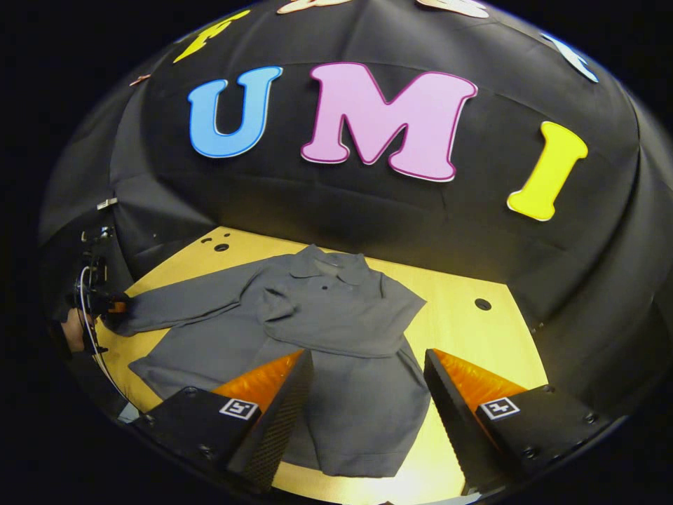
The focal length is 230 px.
1. Tell me how far into the scene the surface at (306, 240) sits, measured from the camera. Round it.
roughly 74 centimetres
2. What's the 3D distance the surface at (448, 159) to the grey garment seen at (336, 330)? Round it.
roughly 48 centimetres
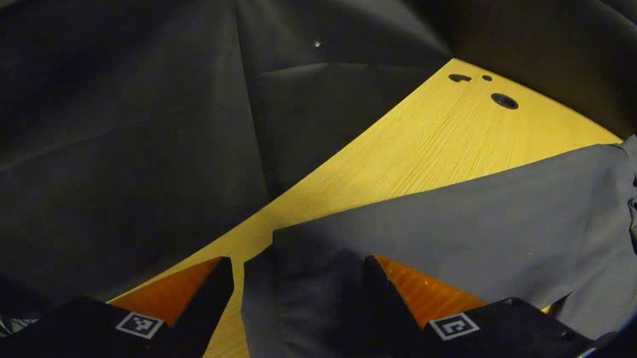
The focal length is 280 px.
3. Tell me how far into the scene the table seen at (438, 134) sits, measured from the camera. Round it.
roughly 31 centimetres
4. What's the 3D distance the outstretched sleeve seen at (479, 211) to the table seen at (438, 134)? Round it.
roughly 13 centimetres
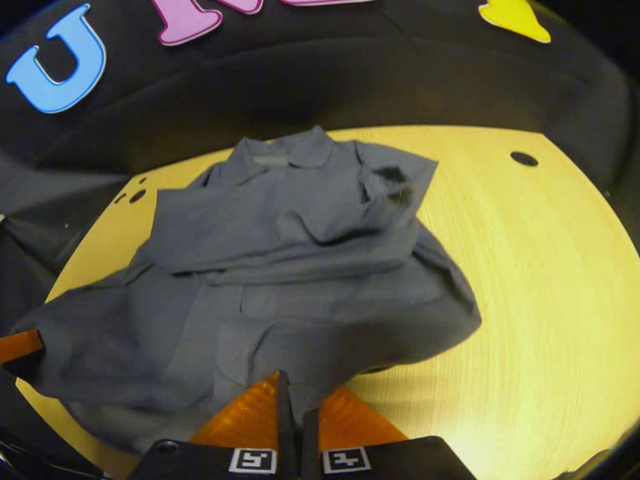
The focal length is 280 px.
5. Tell me how far into the scene the grey garment seen at (289, 288) sits, measured from the camera. Round it.
roughly 29 centimetres
6. What's the 3D distance the surface at (70, 270) to the grey garment seen at (289, 288)? Round it.
roughly 58 centimetres
